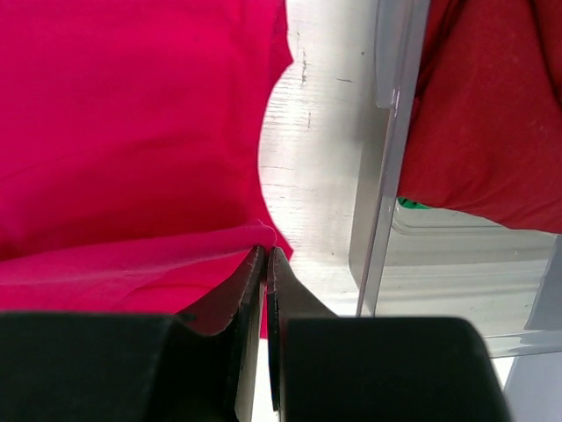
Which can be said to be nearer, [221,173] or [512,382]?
[221,173]

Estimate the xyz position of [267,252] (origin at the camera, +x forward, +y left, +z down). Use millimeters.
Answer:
(140, 6, 15)

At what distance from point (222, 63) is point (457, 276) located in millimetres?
285

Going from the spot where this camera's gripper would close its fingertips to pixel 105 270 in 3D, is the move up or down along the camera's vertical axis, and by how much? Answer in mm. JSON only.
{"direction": "down", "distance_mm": 22}

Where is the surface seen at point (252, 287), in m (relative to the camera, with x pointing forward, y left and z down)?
(0.097, 0.008, 0.020)

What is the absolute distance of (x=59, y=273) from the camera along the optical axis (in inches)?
9.60

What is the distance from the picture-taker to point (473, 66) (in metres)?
0.179

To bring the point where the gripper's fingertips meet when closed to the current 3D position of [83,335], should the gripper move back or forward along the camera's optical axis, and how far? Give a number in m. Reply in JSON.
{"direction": "back", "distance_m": 0.117}

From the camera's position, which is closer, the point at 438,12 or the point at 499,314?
the point at 438,12

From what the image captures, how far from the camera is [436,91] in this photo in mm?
184

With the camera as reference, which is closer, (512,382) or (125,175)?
(125,175)

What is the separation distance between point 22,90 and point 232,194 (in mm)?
146

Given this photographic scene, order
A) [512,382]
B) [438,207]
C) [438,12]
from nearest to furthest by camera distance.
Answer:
[438,12] < [438,207] < [512,382]

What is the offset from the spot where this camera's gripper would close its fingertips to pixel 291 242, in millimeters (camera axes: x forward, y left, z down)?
(138, -15, 5)

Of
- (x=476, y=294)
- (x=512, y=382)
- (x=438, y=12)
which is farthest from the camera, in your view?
(x=512, y=382)

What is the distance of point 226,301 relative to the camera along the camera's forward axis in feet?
0.280

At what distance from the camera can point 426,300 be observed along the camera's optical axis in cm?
33.6

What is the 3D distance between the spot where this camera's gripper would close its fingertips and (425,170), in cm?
11.4

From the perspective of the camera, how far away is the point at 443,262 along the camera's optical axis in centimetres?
32.4

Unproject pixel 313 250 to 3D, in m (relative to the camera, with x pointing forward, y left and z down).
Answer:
(0.294, -0.027, 0.029)

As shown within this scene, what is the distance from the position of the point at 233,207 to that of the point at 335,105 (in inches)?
4.28

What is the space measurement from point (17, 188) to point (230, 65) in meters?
0.164

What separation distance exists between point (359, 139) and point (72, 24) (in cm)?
20.6

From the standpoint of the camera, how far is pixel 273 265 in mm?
117

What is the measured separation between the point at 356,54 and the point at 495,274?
0.257 m

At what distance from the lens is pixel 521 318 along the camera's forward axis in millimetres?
372

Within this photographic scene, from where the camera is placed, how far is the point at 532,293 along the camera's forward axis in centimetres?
36.3
